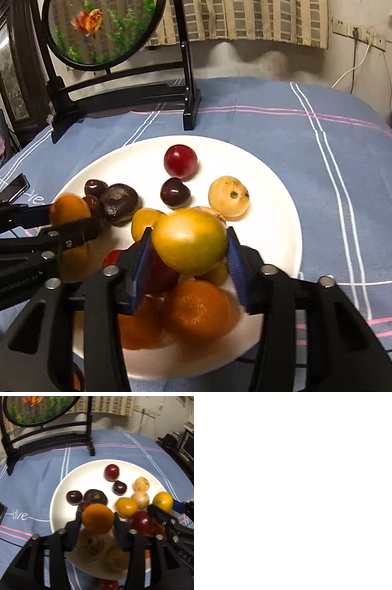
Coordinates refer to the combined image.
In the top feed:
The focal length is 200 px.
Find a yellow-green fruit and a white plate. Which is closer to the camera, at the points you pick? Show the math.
Yellow-green fruit: pixel (190, 239), depth ≈ 9.3 cm
White plate: pixel (277, 197), depth ≈ 16.6 cm
Depths: 9.3 < 16.6
Answer: yellow-green fruit
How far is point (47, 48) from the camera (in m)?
0.309
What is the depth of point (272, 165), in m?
0.227
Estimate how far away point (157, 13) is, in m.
0.253
